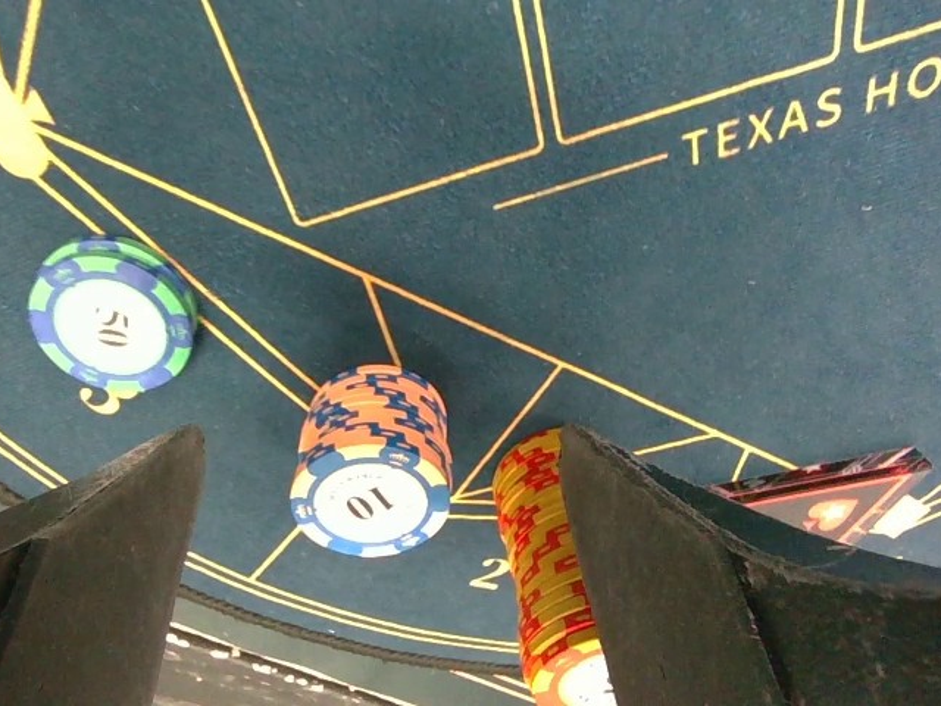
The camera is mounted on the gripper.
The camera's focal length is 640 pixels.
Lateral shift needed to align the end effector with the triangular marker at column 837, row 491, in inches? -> right 5.6 in
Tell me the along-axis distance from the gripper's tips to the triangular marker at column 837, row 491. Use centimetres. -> 2.3 cm
